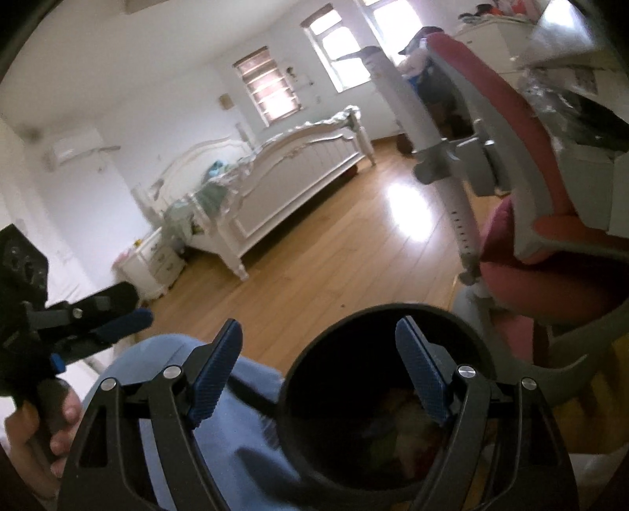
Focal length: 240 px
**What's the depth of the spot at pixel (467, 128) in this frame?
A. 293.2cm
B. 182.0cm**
B

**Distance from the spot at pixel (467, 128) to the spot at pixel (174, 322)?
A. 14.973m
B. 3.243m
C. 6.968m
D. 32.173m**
B

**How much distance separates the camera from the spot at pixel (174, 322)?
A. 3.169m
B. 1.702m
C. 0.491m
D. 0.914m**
B

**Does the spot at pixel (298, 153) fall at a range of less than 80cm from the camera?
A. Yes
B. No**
B

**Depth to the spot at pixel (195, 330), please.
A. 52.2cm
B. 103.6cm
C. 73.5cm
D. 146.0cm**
D

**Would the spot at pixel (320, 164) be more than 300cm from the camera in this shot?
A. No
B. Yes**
A

